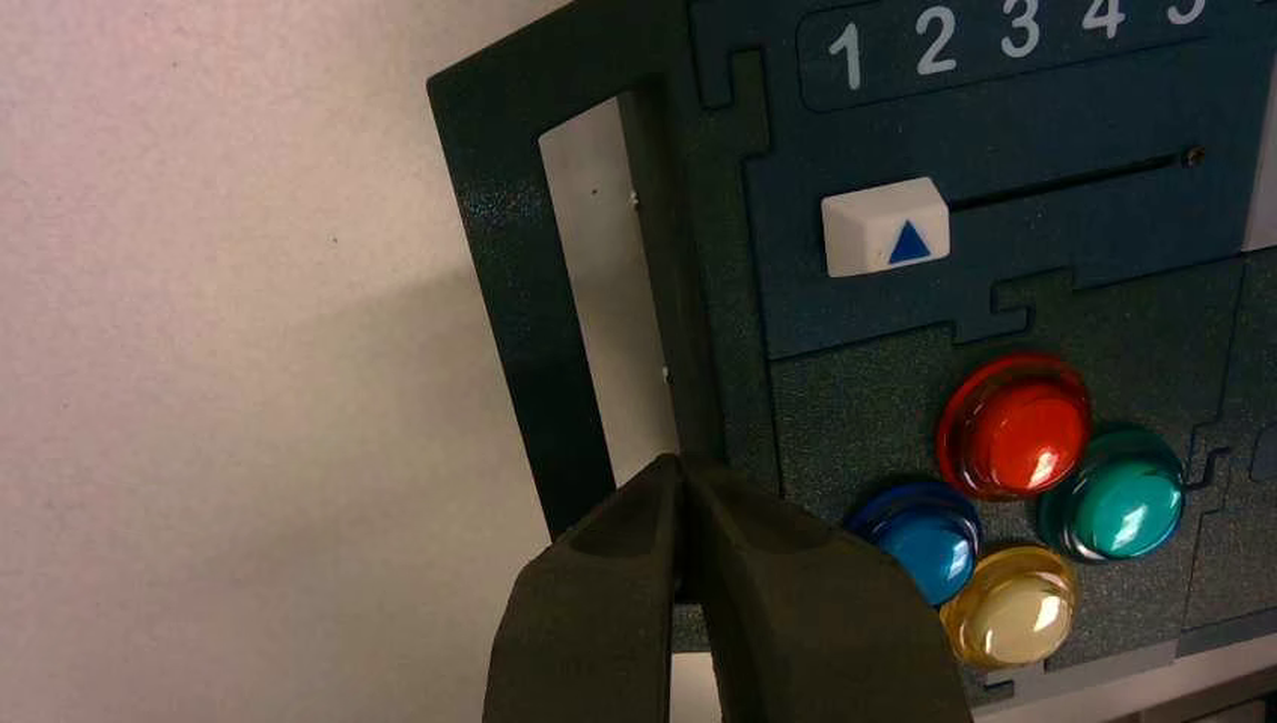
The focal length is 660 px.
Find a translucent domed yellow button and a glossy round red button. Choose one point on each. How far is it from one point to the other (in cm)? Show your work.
Translucent domed yellow button: pixel (1012, 619), depth ≈ 14.3 cm
Glossy round red button: pixel (1027, 437), depth ≈ 12.5 cm
Offset in the image plane ≈ 4.3 cm
Depth offset = 14.3 − 12.5 = 1.8 cm
Distance = √(offset in the image plane² + depth offset²) = √(4.3² + 1.8²) = 4.7 cm
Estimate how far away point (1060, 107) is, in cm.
11.1
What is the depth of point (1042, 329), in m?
0.126
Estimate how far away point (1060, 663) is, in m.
0.161
